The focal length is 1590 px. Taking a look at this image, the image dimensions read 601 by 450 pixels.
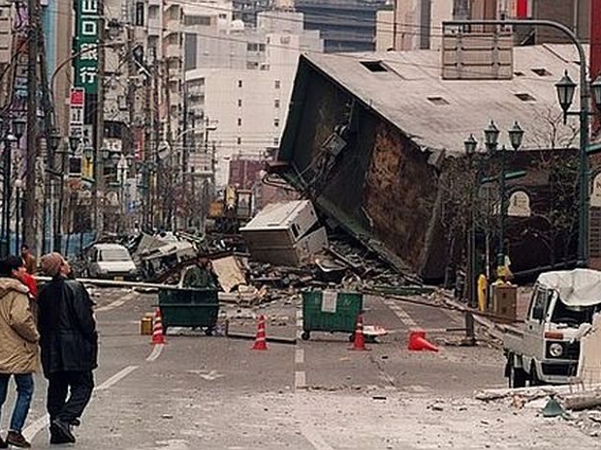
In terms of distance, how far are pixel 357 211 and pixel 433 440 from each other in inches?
1988

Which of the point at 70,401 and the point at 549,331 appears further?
the point at 549,331

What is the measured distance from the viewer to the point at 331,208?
221 ft

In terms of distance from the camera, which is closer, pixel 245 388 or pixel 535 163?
pixel 245 388

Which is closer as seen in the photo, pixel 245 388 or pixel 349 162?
pixel 245 388

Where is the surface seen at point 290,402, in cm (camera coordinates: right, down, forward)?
(-13, 224, 2013)

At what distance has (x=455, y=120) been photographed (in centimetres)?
6483

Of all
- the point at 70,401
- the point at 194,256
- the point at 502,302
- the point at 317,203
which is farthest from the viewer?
the point at 317,203

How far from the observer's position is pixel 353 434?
16.4 m

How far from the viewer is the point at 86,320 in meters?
15.1

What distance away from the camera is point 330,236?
6743cm

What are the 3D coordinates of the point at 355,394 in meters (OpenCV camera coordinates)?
(0.74, 2.30, 21.57)

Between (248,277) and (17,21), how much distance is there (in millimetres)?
12447

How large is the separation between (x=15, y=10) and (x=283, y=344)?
28.8m

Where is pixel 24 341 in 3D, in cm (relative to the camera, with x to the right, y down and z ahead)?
(-255, 108, 1476)

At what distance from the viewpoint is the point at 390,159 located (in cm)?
6354

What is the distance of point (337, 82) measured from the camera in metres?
65.4

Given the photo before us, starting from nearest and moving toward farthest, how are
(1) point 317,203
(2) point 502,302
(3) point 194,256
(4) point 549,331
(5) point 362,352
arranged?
(4) point 549,331 < (5) point 362,352 < (2) point 502,302 < (3) point 194,256 < (1) point 317,203

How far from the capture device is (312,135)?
6981 centimetres

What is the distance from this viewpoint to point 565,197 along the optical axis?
57.4 metres

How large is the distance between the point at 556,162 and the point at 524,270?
7.36 metres

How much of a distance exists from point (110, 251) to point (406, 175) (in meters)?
12.3

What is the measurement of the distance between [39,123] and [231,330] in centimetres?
3143
